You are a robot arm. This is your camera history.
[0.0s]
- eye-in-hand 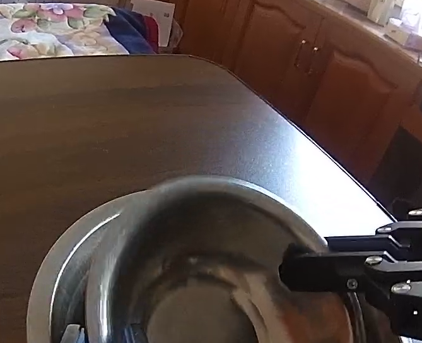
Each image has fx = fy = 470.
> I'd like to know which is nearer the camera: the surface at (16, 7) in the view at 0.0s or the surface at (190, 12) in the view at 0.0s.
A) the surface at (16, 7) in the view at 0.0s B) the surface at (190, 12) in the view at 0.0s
A) the surface at (16, 7) in the view at 0.0s
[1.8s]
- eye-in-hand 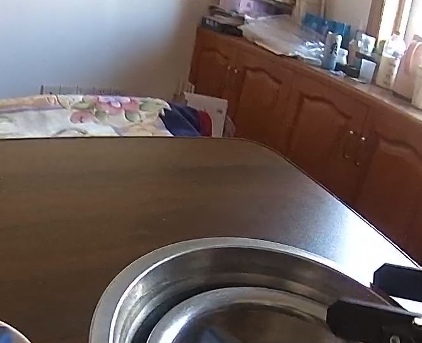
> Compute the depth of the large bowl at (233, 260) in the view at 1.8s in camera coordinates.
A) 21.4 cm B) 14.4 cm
A) 21.4 cm
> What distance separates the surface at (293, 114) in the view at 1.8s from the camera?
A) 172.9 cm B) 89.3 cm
A) 172.9 cm
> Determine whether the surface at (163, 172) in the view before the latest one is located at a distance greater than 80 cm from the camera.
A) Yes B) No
B) No
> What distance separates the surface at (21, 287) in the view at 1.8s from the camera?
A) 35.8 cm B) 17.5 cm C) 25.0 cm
C) 25.0 cm
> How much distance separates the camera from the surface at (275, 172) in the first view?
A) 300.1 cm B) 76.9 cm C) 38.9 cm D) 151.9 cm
C) 38.9 cm
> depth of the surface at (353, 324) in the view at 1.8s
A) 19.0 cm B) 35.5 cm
A) 19.0 cm
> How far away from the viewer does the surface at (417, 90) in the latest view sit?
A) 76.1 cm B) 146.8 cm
B) 146.8 cm
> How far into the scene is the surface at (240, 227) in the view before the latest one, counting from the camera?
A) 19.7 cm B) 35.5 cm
A) 19.7 cm
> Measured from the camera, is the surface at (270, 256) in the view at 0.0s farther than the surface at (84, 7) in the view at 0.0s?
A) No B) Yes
A) No
